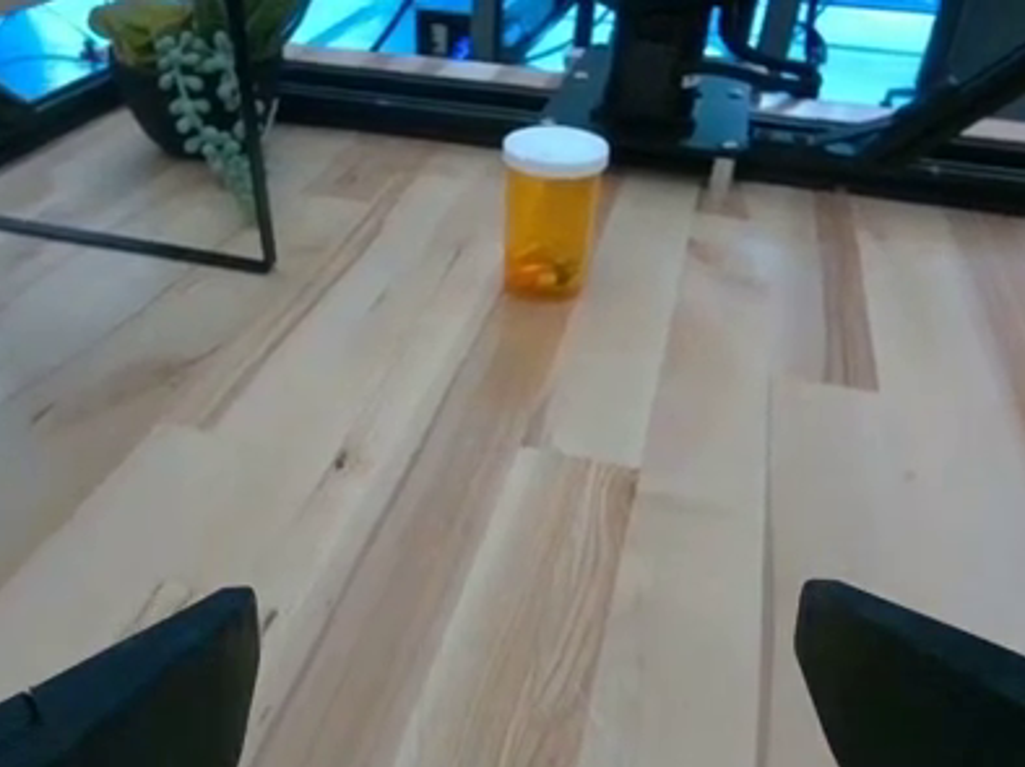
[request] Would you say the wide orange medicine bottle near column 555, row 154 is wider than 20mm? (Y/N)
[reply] Y
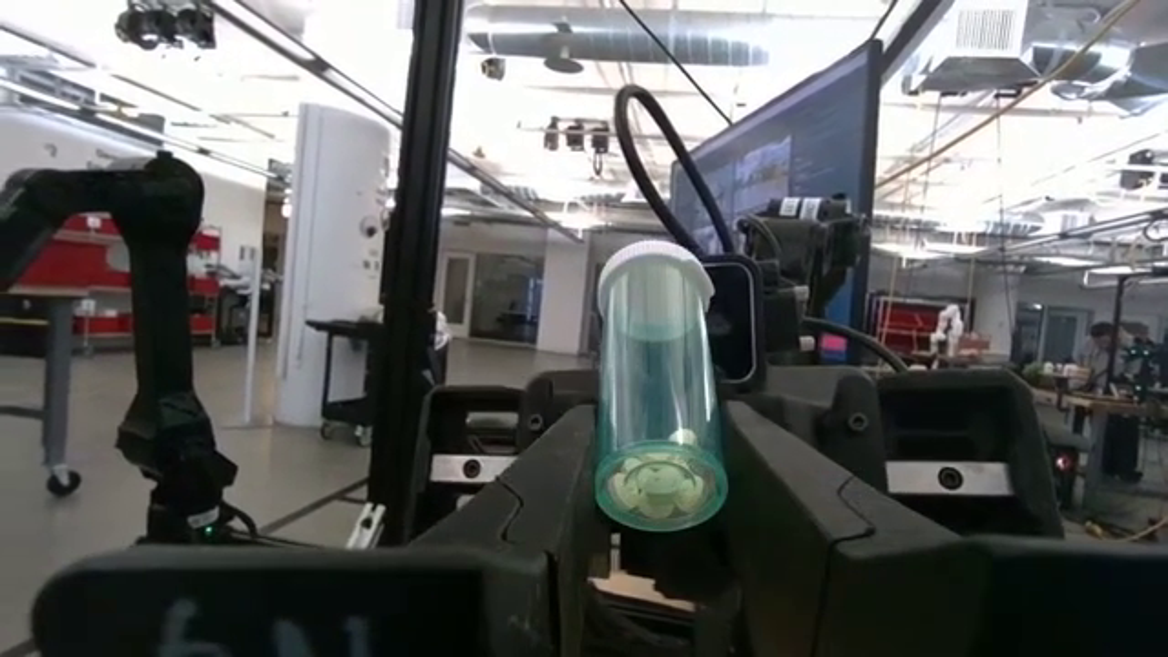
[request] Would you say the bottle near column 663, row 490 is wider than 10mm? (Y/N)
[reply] Y
